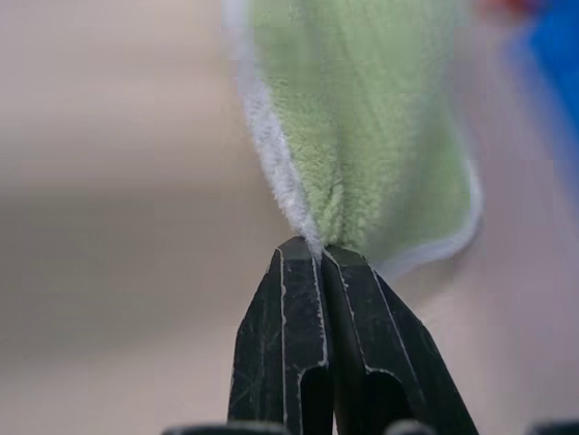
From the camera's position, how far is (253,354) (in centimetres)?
6.2

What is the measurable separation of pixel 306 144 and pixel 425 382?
58 millimetres

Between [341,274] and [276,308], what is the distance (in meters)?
0.01

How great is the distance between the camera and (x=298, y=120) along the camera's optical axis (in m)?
0.10

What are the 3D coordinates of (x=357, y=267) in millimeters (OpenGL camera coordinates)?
(13, -9, -77)

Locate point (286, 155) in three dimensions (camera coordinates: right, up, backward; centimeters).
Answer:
(-0.1, 1.5, -9.6)

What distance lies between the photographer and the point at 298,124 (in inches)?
3.94

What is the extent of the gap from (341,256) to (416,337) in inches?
0.87

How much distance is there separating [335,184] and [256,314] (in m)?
0.04

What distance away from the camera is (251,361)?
6.1 centimetres

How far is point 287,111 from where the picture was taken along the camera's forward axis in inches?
3.97

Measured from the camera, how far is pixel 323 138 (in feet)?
0.33

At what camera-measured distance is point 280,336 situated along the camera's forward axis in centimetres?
6.2

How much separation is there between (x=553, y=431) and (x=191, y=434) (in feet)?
0.14

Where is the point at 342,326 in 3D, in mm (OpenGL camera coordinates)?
(9, -18, -67)

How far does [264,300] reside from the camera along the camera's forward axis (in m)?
0.07

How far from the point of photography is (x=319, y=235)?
0.09 metres
